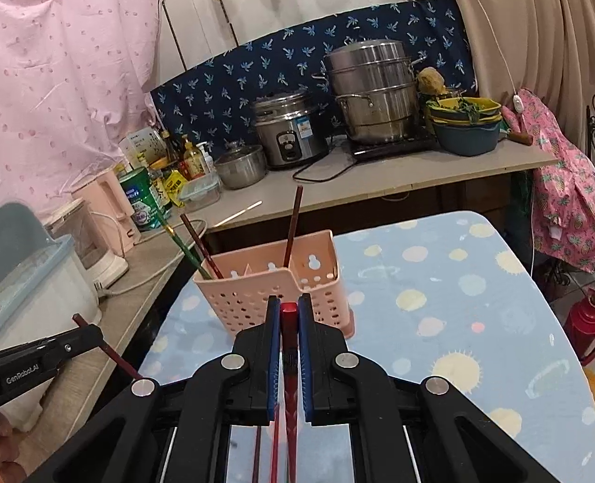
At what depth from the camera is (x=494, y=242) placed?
1.460 feet

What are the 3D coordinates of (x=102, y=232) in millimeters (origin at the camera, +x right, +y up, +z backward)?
(-537, 22, -673)

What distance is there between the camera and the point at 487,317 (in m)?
0.331

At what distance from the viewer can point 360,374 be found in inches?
2.76

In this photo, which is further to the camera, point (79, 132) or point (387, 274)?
point (79, 132)

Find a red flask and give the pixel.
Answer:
[586, 322]

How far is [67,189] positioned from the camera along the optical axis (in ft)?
2.276

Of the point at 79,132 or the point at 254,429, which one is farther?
the point at 79,132

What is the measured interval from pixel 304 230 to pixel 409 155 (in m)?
0.410

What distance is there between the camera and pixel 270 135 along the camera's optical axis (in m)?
0.956

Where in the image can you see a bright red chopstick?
[289,377]

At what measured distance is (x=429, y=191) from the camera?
794mm

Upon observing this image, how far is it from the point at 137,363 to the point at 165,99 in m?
1.186

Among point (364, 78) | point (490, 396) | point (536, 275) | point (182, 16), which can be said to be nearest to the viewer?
point (490, 396)

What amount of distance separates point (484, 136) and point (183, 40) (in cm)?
134.3

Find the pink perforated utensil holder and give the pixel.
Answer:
(274, 289)

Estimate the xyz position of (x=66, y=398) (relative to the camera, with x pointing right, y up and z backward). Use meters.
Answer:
(-0.386, -0.269, -0.317)

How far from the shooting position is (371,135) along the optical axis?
84.8cm

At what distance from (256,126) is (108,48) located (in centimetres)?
74.3

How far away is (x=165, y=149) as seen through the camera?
49.79 inches
